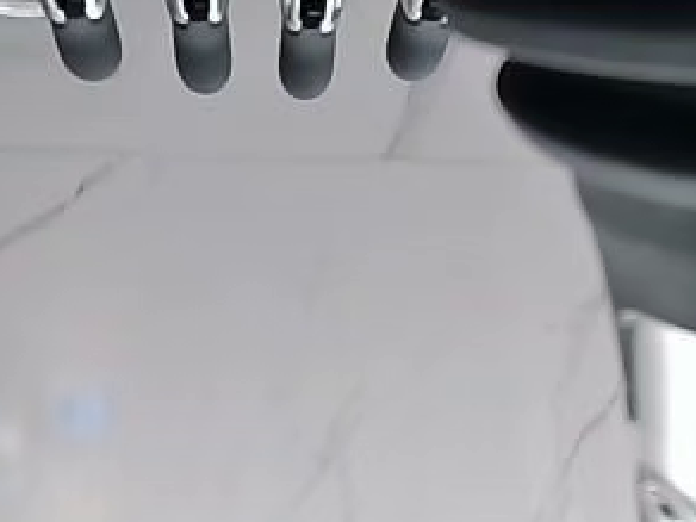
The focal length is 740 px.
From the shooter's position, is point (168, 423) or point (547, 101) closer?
point (547, 101)

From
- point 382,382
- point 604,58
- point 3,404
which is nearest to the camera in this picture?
point 604,58

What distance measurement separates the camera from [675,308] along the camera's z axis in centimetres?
7.3

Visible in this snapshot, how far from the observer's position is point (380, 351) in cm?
95.8

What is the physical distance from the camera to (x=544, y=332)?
1083 mm

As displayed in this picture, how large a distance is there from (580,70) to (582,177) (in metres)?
0.010

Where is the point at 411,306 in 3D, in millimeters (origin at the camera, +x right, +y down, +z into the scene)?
(82, 60, 982)

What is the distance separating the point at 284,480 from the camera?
891mm

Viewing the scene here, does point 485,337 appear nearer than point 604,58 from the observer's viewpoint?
No

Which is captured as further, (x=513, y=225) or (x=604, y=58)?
(x=513, y=225)

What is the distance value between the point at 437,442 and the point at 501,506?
13.7cm

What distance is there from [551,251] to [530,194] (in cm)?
9.0

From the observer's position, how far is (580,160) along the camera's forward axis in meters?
0.070

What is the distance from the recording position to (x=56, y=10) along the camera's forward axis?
134 mm

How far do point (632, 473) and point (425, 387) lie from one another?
38.9 cm

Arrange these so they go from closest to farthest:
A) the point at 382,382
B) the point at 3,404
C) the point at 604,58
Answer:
the point at 604,58 < the point at 3,404 < the point at 382,382

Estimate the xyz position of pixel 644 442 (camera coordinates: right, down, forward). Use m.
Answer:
(0.034, 0.021, 0.089)

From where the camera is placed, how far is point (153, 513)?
81.6cm

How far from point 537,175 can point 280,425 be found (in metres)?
0.524

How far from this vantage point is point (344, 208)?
3.096 ft

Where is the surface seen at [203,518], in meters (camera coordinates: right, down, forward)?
(-0.164, 0.291, 0.843)

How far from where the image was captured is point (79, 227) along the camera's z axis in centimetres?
79.3

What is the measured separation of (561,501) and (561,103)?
1104 mm
